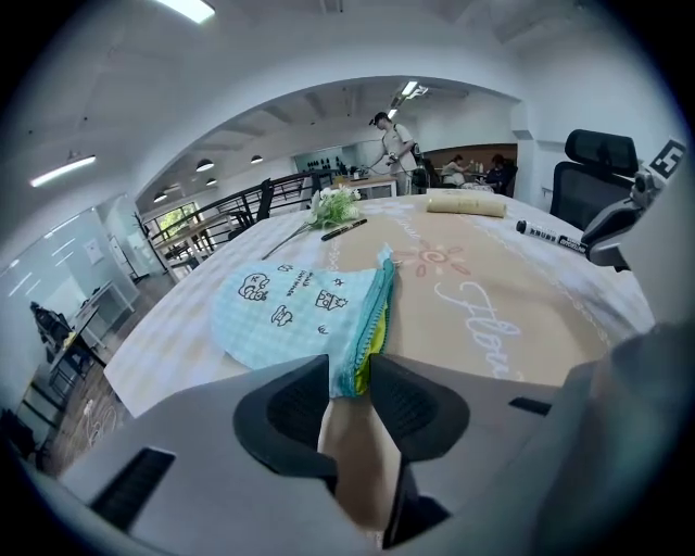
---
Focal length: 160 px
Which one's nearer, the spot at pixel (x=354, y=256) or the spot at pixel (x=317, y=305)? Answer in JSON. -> {"result": "spot at pixel (x=317, y=305)"}
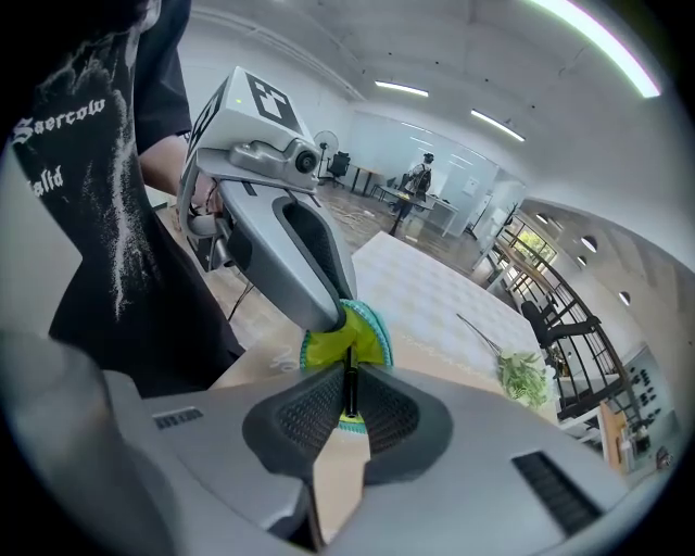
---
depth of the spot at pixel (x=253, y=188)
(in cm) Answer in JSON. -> {"result_cm": 10.6}
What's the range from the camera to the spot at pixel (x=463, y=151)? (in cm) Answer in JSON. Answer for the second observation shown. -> {"result_cm": 330.5}
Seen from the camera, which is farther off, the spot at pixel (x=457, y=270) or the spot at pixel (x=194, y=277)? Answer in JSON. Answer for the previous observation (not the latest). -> {"result": "spot at pixel (x=194, y=277)"}
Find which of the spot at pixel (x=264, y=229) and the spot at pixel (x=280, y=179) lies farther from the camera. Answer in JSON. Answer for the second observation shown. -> {"result": "spot at pixel (x=280, y=179)"}
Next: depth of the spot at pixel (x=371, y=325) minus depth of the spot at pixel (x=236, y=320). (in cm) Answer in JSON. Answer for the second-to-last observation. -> {"result_cm": -2.2}
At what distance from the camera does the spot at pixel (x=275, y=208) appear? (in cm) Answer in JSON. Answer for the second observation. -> {"result_cm": 11.1}
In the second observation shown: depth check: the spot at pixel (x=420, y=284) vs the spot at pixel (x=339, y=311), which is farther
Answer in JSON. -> {"result": "spot at pixel (x=420, y=284)"}
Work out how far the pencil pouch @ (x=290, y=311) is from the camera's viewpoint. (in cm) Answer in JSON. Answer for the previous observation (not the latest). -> {"result_cm": 15.0}
